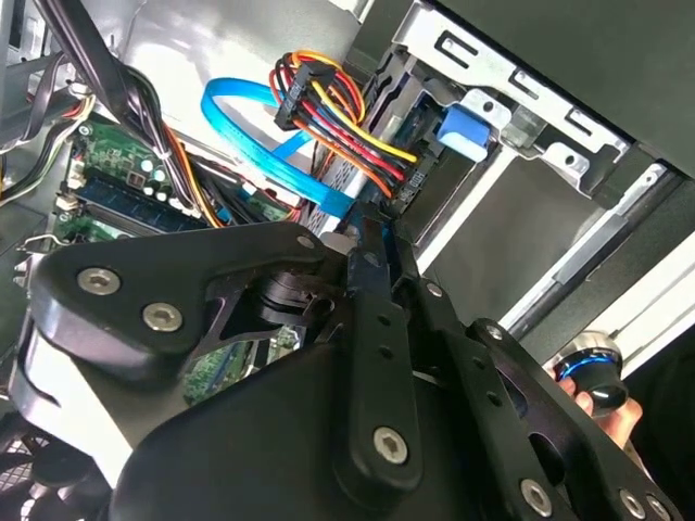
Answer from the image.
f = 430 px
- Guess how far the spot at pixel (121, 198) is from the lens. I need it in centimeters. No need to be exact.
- The depth is 29 cm.
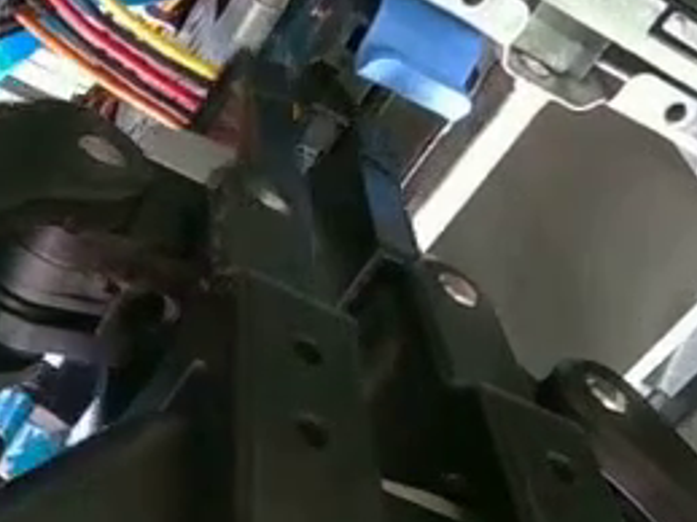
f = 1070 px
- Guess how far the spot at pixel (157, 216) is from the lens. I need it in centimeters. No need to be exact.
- The depth is 11 cm.
